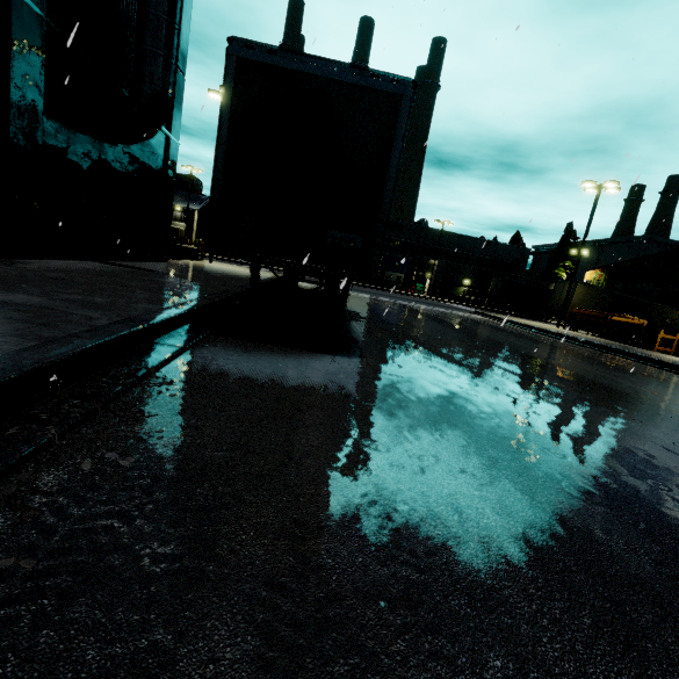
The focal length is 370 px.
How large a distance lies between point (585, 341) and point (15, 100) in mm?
21589

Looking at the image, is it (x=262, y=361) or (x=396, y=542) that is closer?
(x=396, y=542)

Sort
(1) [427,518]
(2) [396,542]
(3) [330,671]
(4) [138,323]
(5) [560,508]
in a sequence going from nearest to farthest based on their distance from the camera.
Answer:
(3) [330,671], (2) [396,542], (1) [427,518], (5) [560,508], (4) [138,323]

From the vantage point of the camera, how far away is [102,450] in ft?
7.18

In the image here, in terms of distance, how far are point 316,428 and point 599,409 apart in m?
4.88

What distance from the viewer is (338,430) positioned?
3105 millimetres

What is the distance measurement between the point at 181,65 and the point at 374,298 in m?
14.9

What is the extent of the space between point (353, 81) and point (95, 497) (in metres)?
5.66

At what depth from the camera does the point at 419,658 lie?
4.31 ft

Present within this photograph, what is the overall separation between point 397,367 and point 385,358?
1.83ft

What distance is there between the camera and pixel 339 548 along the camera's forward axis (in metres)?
1.77

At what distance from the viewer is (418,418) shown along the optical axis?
3741 millimetres

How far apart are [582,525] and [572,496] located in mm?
400

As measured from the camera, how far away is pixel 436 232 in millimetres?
56918

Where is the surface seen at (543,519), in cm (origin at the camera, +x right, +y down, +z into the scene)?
(130, 115, 235)

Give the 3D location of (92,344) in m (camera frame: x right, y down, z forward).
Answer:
(-2.12, 0.04, 3.19)

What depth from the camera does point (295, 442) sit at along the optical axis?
8.99ft

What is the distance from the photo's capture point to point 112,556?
4.89ft

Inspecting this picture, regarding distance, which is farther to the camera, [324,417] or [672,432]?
[672,432]

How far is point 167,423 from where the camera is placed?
267 centimetres

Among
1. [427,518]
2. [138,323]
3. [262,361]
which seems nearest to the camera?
[427,518]

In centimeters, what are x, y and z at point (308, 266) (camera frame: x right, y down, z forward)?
(-48, -110, 563)

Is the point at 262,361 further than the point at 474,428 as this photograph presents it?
Yes
